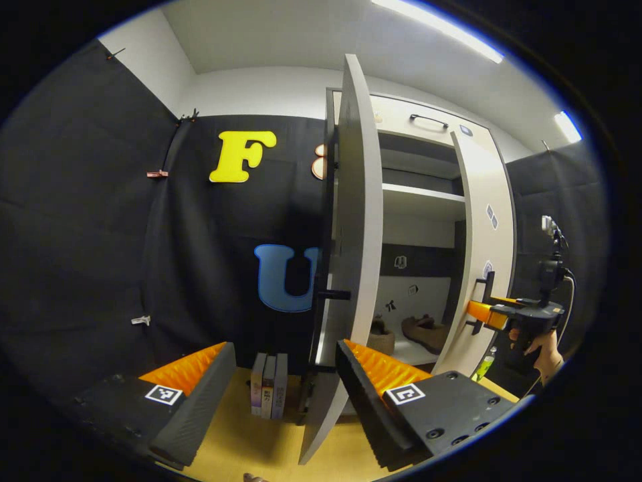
* **camera depth of the shoe cabinet at (419,194):** 480 mm
* **measured depth of the point at (201,354):** 104 mm
* **farthest of the point at (296,217) and the point at (372,286):** the point at (296,217)
